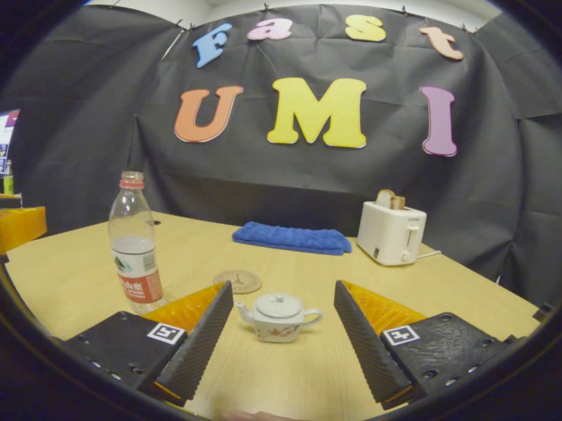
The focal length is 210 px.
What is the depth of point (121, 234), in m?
0.162
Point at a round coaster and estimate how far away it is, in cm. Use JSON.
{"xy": [238, 281], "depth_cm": 35.8}
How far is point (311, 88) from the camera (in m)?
0.715
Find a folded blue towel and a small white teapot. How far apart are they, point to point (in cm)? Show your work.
Folded blue towel: at (293, 239), depth ≈ 64.2 cm
Small white teapot: at (278, 318), depth ≈ 19.3 cm
Gap across the image ≈ 2.6 cm
Depth gap = 64.2 - 19.3 = 44.9 cm
Distance = sqrt(gap across the image^2 + depth gap^2) = sqrt(2.6^2 + 44.9^2) = 45.0 cm
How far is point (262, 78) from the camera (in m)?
0.768
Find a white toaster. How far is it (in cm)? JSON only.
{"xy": [392, 231], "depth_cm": 46.5}
